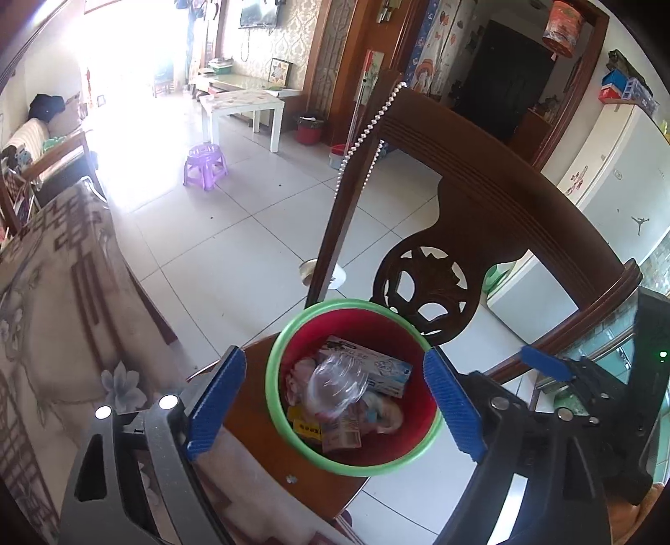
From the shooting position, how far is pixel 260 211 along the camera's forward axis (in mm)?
1368

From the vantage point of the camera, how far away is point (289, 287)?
112.3 cm

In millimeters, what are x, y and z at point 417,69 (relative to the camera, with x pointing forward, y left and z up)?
(1445, -650, 1691)

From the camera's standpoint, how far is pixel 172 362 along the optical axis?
0.697ft

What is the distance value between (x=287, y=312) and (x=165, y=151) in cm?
182.8

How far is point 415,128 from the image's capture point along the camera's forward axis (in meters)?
0.261

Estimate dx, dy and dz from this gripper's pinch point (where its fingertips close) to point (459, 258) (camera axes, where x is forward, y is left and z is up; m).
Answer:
(0.173, -0.159, 0.066)

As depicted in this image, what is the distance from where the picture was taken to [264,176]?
157.0 cm

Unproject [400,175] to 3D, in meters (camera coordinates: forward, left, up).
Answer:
(1.954, -0.542, 0.888)

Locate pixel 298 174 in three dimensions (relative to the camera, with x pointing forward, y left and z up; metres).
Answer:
(1.649, 0.254, 0.740)

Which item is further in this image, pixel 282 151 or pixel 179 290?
pixel 282 151

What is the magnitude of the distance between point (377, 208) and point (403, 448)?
4.919 feet

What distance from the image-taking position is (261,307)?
1.040 metres

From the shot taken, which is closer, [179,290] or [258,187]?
[179,290]

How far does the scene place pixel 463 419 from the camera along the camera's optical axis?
0.236ft

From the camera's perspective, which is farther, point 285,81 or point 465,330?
point 285,81

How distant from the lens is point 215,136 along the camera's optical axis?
1.401m

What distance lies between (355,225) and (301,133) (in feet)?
3.432

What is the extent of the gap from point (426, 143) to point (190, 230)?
1281mm

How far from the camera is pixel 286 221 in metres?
1.358

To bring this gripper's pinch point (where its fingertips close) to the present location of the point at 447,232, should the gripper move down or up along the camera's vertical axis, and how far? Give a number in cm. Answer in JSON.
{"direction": "up", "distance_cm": 9.8}

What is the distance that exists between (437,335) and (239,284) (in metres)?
0.917

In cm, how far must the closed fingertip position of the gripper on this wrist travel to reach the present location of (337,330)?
27.5

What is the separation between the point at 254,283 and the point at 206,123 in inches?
67.54

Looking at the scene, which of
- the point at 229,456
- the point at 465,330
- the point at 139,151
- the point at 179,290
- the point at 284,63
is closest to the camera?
the point at 229,456

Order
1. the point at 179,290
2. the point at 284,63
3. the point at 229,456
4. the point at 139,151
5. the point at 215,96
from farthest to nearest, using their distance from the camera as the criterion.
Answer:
1. the point at 284,63
2. the point at 139,151
3. the point at 215,96
4. the point at 179,290
5. the point at 229,456

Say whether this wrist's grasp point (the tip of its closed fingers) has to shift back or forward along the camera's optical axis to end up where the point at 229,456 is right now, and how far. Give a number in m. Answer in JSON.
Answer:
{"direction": "forward", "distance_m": 0.038}
